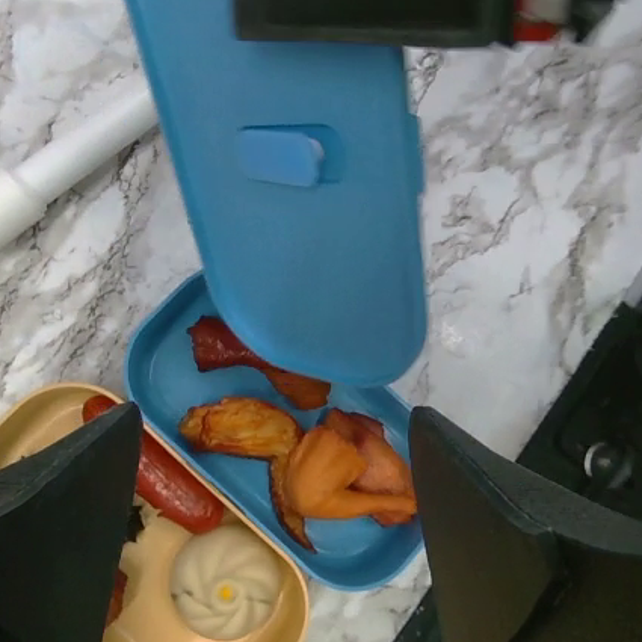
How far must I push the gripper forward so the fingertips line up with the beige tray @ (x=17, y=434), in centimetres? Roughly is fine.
8
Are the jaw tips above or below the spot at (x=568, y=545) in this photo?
Above
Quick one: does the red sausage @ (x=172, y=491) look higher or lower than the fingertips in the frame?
Lower
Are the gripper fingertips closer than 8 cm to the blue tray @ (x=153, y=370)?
No
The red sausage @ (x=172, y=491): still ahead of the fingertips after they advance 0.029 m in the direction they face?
Yes
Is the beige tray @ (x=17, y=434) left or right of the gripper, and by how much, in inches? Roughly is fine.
6 to the left
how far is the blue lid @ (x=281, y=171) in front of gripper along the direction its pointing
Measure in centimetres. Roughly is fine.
9
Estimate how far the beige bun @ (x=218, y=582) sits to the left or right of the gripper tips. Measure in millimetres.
36 to the left
